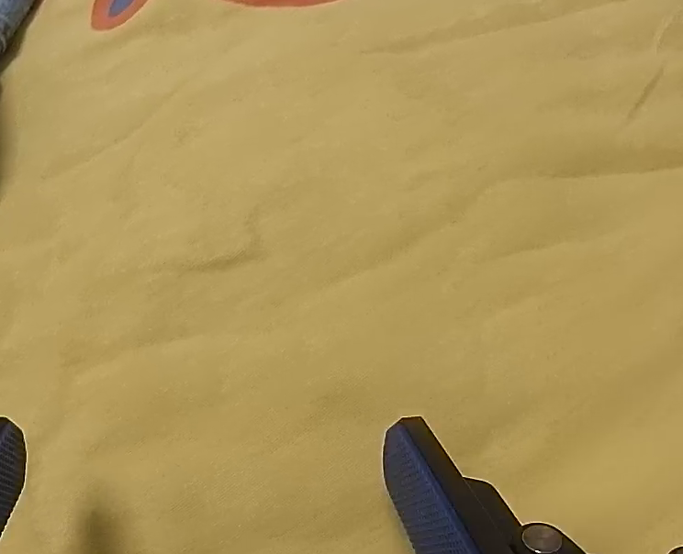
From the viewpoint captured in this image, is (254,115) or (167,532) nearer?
(167,532)

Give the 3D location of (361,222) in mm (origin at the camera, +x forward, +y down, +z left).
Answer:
(172, -16, -6)

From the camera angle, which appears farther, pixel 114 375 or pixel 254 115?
pixel 254 115

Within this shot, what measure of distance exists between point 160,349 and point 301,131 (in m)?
0.087

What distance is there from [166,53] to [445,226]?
0.129 m

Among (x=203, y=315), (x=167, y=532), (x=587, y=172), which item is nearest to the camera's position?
(x=167, y=532)

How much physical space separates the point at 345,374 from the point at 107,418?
0.216 ft

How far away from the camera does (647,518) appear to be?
0.135m

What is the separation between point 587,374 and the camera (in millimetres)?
154

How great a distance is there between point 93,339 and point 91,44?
138 mm

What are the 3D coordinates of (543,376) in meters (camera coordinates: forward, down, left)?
(0.153, 0.028, -0.058)

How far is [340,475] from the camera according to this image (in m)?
0.139

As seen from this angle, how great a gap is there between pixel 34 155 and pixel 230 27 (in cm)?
9.5

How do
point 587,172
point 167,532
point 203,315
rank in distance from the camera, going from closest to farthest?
point 167,532, point 203,315, point 587,172

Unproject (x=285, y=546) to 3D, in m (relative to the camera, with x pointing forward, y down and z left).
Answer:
(0.130, 0.067, 0.011)

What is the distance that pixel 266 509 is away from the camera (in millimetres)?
134

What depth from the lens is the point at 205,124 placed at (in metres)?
0.188

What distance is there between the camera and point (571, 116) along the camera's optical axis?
0.197m

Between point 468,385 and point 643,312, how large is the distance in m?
0.067

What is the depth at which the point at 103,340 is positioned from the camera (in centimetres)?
15.1

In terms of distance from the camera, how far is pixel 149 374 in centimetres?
14.7

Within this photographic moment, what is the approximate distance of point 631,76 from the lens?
21.2 centimetres

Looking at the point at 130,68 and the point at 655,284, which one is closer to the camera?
the point at 655,284
